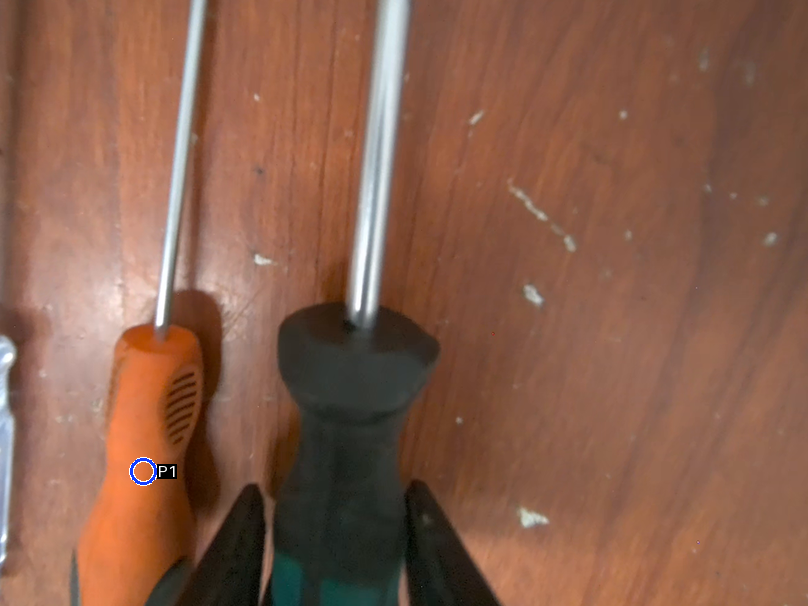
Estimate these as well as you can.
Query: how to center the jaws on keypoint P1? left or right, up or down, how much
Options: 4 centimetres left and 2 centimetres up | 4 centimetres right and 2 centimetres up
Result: 4 centimetres left and 2 centimetres up
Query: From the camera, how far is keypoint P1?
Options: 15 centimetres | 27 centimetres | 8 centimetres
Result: 8 centimetres
